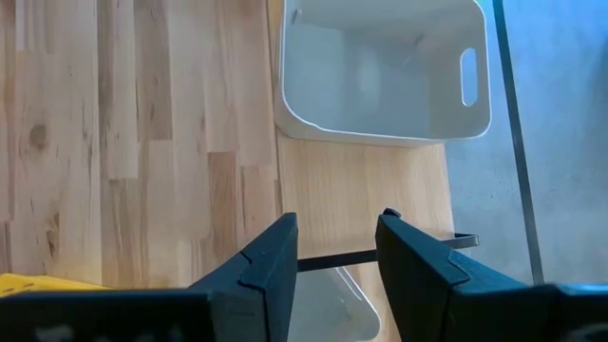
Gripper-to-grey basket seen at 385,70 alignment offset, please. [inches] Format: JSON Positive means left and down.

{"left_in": -3.0, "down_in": -1.6}

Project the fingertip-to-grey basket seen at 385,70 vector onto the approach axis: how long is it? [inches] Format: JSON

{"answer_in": 10.7}

